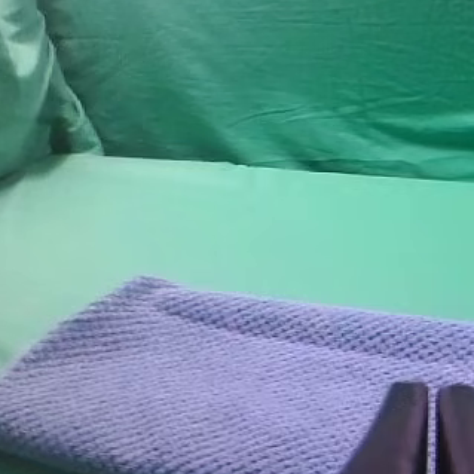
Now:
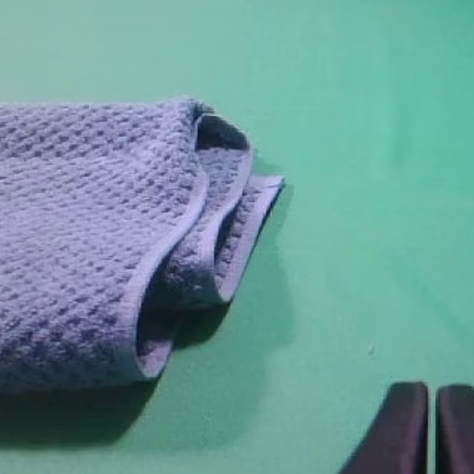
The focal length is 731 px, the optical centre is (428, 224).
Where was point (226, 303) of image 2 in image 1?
out of view
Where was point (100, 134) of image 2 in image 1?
[448, 346]
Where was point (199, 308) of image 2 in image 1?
out of view
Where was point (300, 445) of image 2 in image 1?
out of view
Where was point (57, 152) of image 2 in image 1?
[420, 356]
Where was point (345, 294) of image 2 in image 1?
out of view
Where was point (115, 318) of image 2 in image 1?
out of view
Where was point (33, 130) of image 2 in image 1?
[406, 337]
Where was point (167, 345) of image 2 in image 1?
out of view
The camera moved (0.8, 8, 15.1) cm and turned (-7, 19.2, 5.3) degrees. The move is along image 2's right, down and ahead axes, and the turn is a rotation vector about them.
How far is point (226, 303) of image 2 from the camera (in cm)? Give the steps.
Match in image 1: out of view, so can't triangulate
Depth ~ 32.7 cm
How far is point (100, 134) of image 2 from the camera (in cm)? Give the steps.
Match in image 1: (448, 346)
Lens distortion: small
Corrected for the turn = (448, 346) rotated by (7, -19.2, -5.3) degrees = (205, 268)
Disparity in y = 268 - 134 = 134 px
Pixels from centre = 268 - 224 = 44 px
Depth = (focal length * move down - pixels from centre * move ahead) / disparity = (731 * 8 - 44 * 15.1) / 134 = (5848 - 664.4) / 134 = 5183.6 / 134 = 38.7 cm
